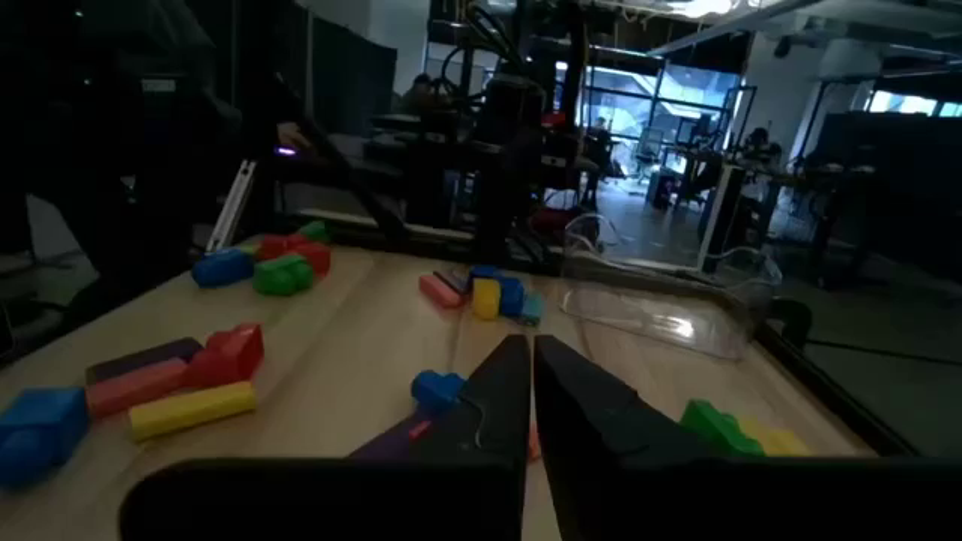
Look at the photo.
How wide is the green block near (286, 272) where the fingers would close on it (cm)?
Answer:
4.5 cm
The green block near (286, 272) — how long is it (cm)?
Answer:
6.4 cm
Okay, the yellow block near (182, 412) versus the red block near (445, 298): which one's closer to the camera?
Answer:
The yellow block
